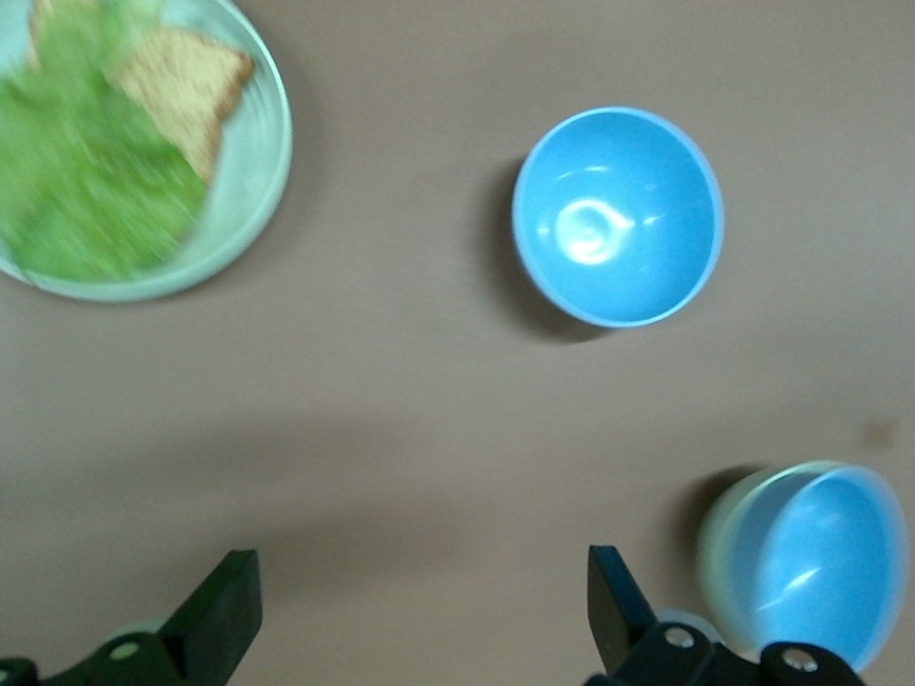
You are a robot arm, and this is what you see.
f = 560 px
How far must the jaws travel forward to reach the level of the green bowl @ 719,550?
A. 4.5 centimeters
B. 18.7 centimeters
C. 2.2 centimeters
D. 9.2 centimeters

B

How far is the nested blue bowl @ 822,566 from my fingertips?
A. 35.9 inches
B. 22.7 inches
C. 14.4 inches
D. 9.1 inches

C

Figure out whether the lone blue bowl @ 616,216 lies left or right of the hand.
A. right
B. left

A

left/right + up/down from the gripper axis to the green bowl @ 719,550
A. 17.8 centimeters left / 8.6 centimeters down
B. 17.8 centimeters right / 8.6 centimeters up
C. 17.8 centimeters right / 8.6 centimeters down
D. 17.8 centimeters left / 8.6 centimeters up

C

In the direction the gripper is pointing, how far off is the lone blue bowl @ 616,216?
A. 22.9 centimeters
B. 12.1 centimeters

A

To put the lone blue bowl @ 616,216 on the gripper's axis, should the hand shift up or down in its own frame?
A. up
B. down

A

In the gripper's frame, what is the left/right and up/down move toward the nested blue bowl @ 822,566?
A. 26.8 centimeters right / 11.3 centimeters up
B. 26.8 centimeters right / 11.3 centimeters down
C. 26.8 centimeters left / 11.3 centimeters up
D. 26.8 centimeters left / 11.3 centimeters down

B

